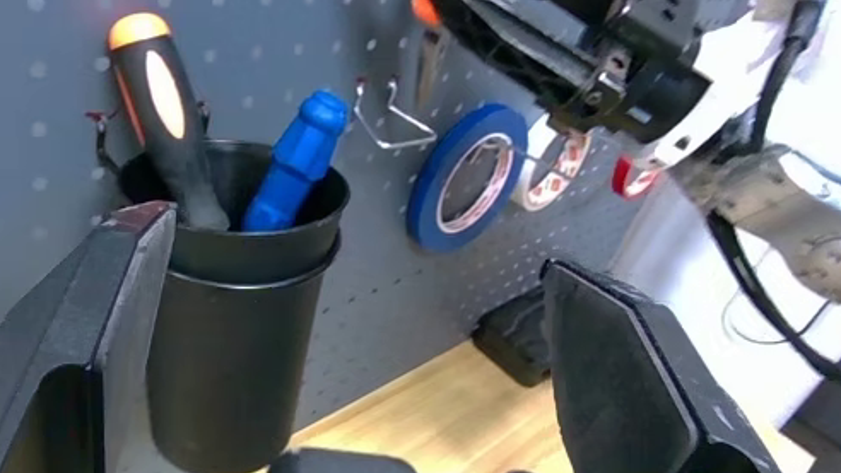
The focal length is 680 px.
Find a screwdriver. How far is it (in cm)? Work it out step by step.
Location: (152, 82)
Edges: (136, 136), (197, 115)
Size in the image = sqrt((197 - 136)**2 + (136 - 115)**2) = 65 px
Real size ~ 2.4 cm
Depth = focal length * real size / size in the image = 680 * 2.4 / 65 = 25.1 cm
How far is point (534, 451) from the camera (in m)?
0.580
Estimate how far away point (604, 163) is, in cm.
66.1
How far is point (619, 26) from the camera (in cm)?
28.4
